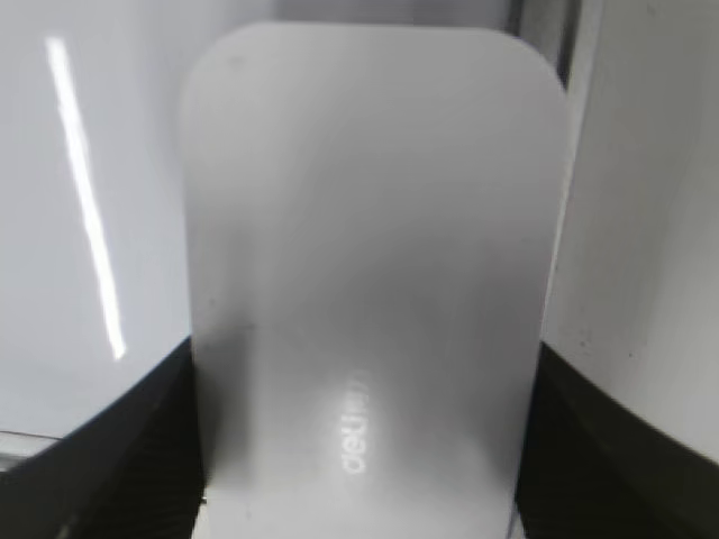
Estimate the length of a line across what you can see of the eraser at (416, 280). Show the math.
Real size ≈ 5.9 cm
Edges: (190, 280), (546, 280)
Apparent size = 546 − 190 = 356 px
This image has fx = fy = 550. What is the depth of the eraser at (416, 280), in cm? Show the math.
Depth = focal length × real size / apparent size = 550 × 5.9 / 356 = 9.1 cm
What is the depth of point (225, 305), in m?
0.093
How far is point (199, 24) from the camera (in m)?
0.130
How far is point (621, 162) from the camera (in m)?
0.141
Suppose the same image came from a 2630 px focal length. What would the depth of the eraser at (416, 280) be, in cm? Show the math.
Depth = focal length × real size / apparent size = 2630 × 5.9 / 356 = 43.6 cm
